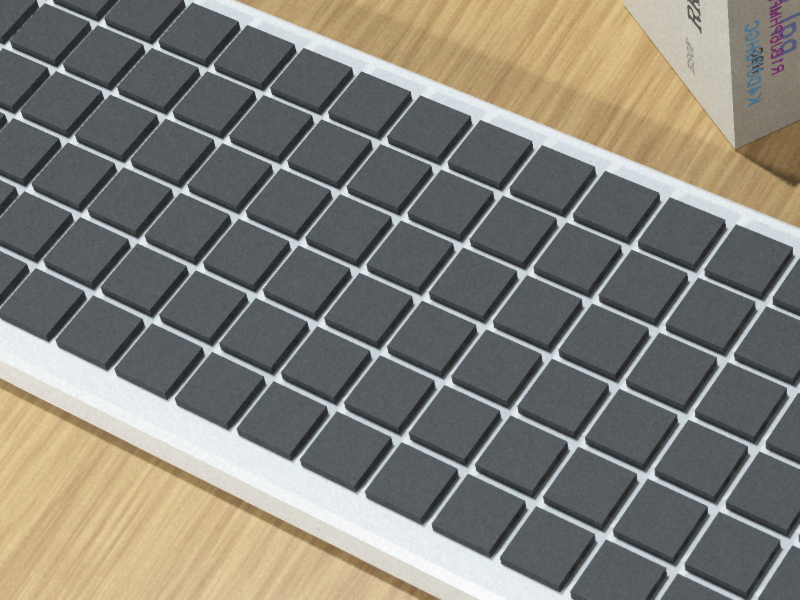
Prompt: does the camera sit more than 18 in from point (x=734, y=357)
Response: yes

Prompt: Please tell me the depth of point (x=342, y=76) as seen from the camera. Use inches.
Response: 28.2

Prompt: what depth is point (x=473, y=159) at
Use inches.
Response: 27.2

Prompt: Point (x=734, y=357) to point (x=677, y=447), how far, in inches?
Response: 1.2

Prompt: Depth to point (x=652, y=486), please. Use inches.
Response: 24.6

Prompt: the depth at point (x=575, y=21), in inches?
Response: 29.1

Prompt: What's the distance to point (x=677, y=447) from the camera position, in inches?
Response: 24.8

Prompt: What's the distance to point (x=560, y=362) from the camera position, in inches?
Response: 25.6

